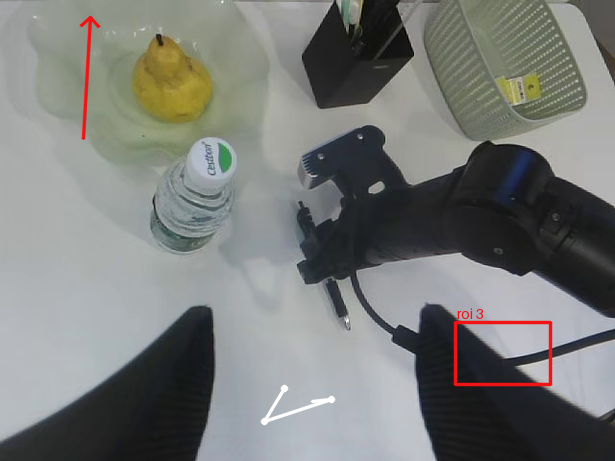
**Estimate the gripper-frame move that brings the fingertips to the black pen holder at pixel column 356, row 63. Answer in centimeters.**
4.3 centimetres to the right / 4.4 centimetres up / 40.4 centimetres forward

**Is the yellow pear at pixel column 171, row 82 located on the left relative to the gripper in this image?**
Yes

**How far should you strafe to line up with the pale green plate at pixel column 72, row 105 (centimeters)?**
21.8 centimetres to the left

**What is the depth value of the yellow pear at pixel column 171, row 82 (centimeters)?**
Approx. 43.8 centimetres

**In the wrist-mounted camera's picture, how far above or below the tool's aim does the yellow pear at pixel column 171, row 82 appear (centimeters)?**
3.0 centimetres up

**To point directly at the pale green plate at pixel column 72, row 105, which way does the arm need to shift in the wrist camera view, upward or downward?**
Up

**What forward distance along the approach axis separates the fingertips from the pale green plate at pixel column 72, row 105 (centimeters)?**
Approx. 33.6 centimetres

